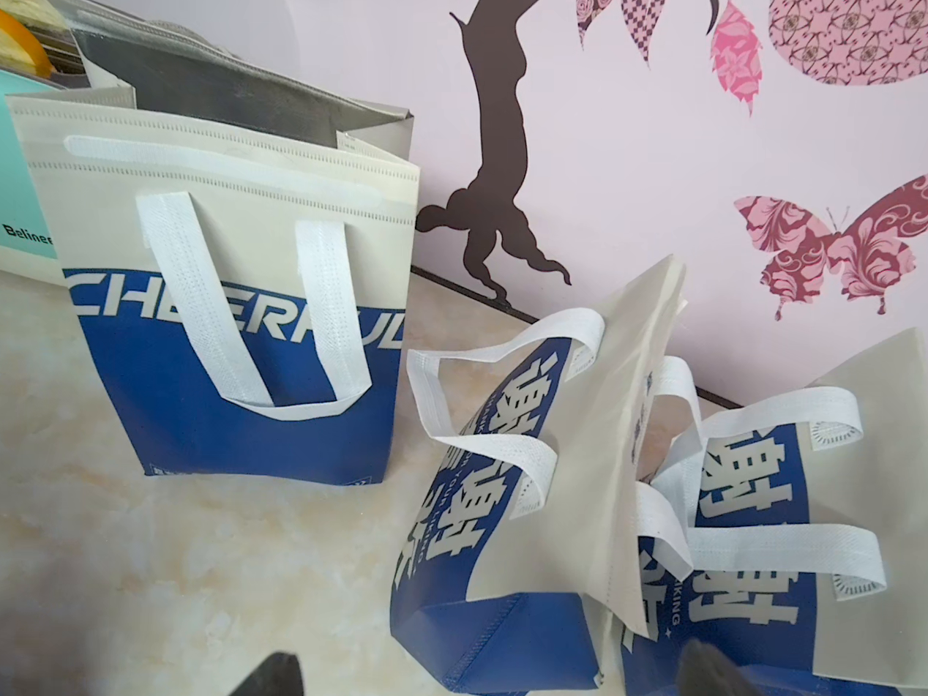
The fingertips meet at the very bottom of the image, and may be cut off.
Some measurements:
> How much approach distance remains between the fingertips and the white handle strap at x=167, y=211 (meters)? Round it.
about 0.21 m
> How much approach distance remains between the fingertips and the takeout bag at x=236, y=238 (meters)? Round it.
about 0.23 m
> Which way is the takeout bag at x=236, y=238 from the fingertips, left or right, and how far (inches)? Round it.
6 in to the left
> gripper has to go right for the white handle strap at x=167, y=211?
no
